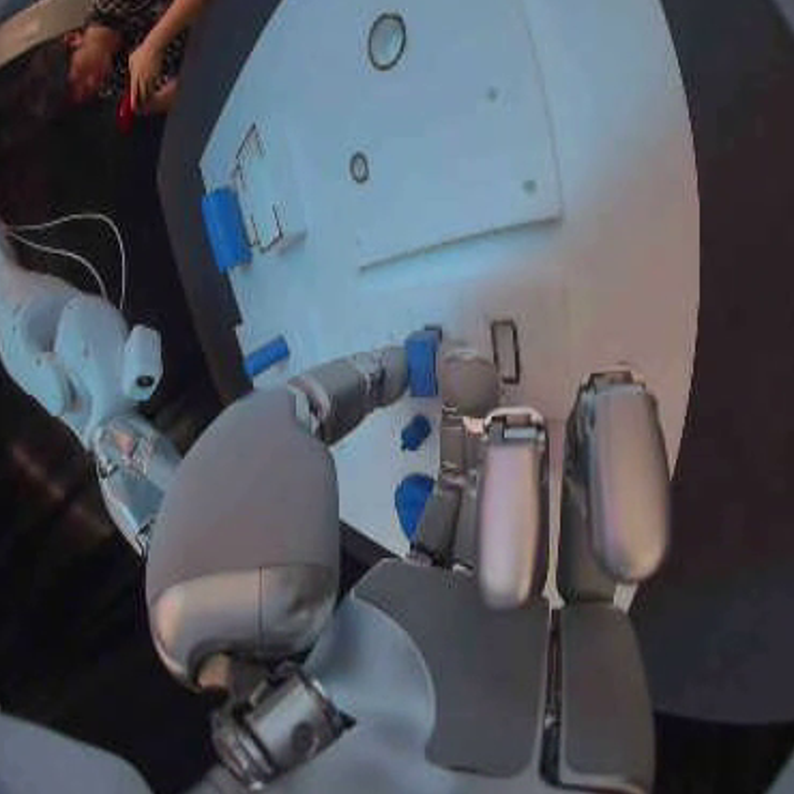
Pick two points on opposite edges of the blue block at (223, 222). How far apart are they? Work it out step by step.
Physical span ≈ 6.0 cm
Endpoints: (215, 189), (234, 264)
Span in pixels = √((234 - 215)² + (264 - 189)²) = 77 px
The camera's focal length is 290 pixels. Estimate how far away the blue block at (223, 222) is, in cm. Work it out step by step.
Depth = focal length × physical span / span in pixels = 290 × 6.0 / 77 = 22.6 cm
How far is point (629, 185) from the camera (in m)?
0.07
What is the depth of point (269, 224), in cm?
17.4
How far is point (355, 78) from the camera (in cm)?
11.1
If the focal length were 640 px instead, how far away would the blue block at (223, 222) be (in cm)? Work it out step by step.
Depth = focal length × physical span / span in pixels = 640 × 6.0 / 77 = 49.9 cm
